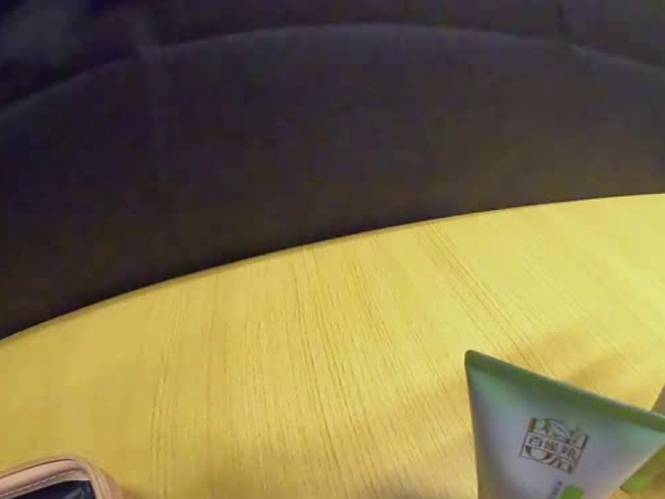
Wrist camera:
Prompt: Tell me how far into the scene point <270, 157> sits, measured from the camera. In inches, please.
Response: 13.4 inches

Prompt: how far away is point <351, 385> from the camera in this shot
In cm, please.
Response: 26.7 centimeters

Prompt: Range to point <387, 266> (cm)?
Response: 37.6 centimeters

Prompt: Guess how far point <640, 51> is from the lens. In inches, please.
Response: 12.3 inches

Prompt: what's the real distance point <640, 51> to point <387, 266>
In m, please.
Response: 0.357 meters

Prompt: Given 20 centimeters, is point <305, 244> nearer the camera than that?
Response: no

